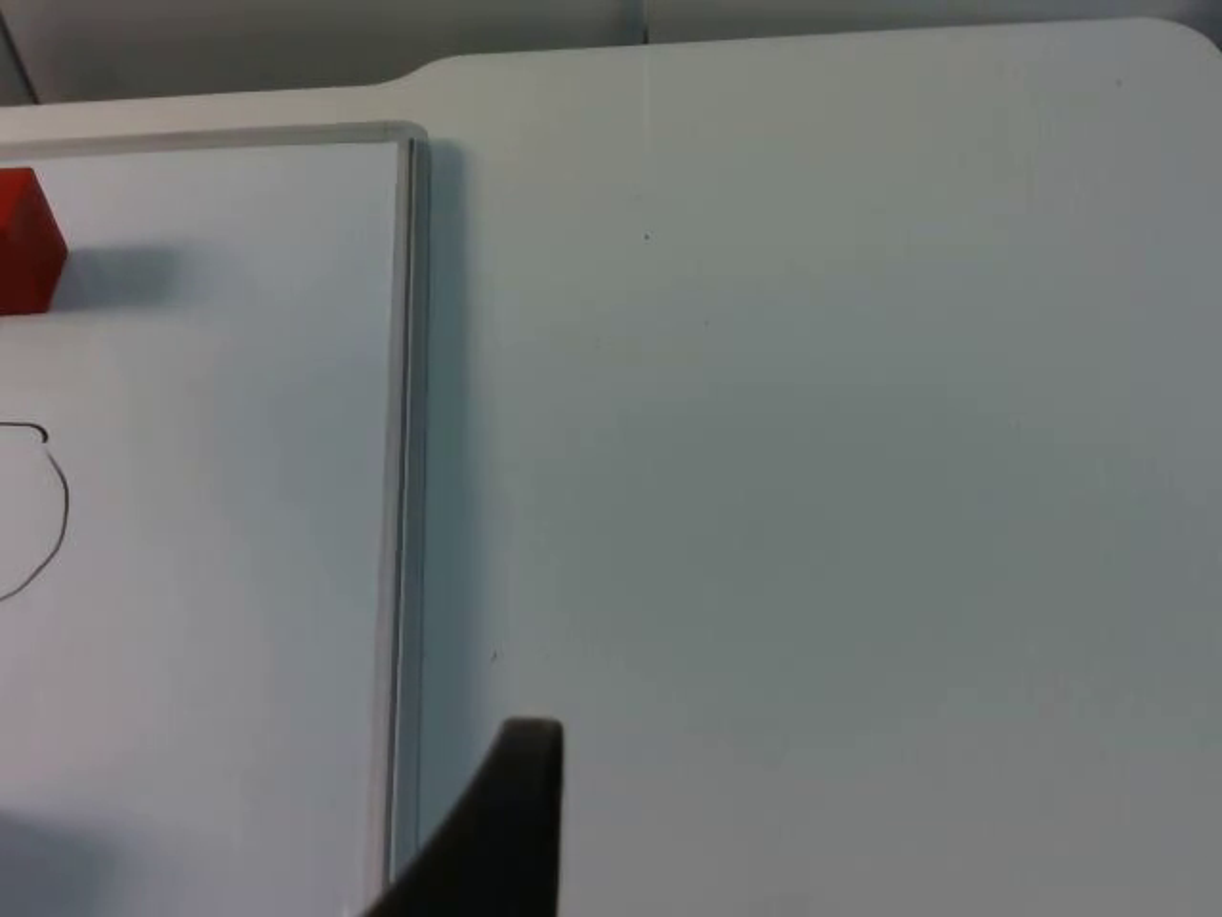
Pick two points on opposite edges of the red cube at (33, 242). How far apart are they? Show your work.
True size ≈ 6.6 cm
Endpoints: (33, 170), (33, 312)
Size in the image = 312 - 170 = 142 px
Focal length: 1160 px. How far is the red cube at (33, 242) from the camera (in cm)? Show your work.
Depth = focal length · true size / size in the image = 1160 · 6.6 / 142 = 53.9 cm
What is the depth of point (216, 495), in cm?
48.7
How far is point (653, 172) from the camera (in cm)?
63.8
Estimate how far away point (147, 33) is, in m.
0.74
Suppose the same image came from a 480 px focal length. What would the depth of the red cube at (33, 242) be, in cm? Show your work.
Depth = focal length · true size / size in the image = 480 · 6.6 / 142 = 22.3 cm
